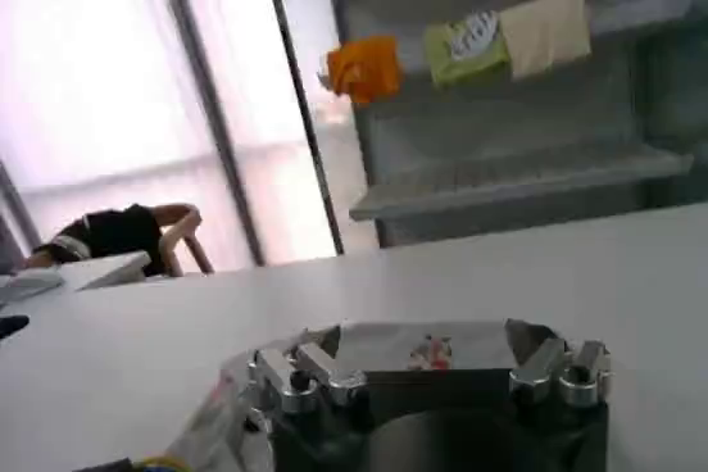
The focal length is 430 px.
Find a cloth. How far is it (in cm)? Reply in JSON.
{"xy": [545, 30], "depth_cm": 99.9}
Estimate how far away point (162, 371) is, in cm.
43.4
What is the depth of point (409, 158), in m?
1.52
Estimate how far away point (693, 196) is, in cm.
112.1
